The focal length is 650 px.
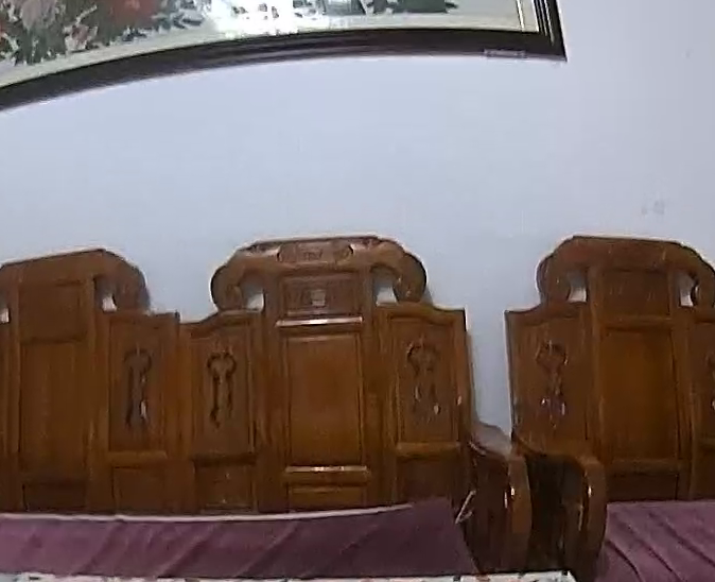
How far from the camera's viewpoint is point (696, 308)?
157.8 cm

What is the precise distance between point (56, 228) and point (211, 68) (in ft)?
1.981

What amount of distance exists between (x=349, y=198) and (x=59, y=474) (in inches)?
40.37

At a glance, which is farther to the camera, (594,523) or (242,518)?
(242,518)

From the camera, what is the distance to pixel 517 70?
1.654 m

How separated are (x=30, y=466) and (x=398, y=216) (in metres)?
1.154

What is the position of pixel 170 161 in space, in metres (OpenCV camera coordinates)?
(-0.473, -0.354, 1.658)

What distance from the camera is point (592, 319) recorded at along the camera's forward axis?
5.185 ft

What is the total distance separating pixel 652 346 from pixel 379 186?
31.36 inches

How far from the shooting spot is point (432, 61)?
1.658 m

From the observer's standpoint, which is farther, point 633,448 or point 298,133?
point 298,133

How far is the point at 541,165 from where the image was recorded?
64.79 inches

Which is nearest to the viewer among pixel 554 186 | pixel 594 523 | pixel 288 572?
pixel 594 523

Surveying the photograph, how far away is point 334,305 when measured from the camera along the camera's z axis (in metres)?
1.603

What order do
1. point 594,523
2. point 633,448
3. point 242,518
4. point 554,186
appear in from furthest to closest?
point 554,186, point 633,448, point 242,518, point 594,523

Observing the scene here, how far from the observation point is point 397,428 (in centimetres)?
152.5

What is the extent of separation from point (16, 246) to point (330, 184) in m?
0.878

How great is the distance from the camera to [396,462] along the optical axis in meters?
1.503

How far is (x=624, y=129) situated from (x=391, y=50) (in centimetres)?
63.9

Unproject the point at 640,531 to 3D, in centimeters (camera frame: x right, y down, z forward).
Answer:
(62.0, 46.3, 123.3)

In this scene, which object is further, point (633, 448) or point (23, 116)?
point (23, 116)

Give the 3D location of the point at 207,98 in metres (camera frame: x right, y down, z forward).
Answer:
(-0.371, -0.525, 1.661)

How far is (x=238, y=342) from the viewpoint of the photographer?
158.7 centimetres
